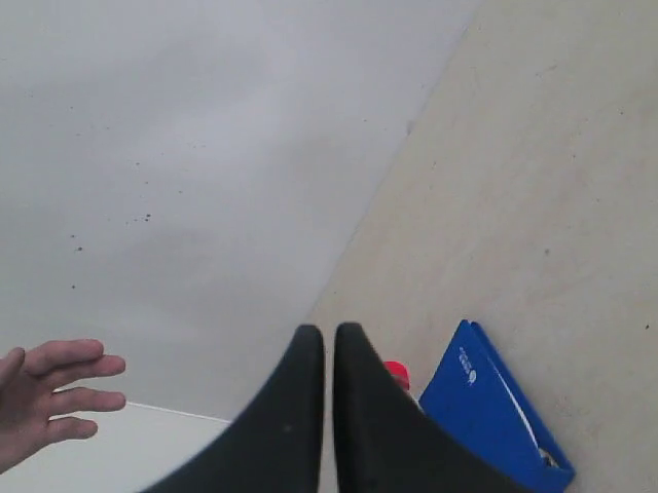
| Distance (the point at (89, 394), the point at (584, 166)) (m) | 0.432 |
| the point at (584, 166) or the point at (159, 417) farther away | point at (159, 417) |
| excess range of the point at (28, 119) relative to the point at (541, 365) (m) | 0.315 |
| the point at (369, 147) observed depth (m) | 0.708 |
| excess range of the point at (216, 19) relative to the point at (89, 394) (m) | 0.153 |
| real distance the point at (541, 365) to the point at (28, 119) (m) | 0.659 |
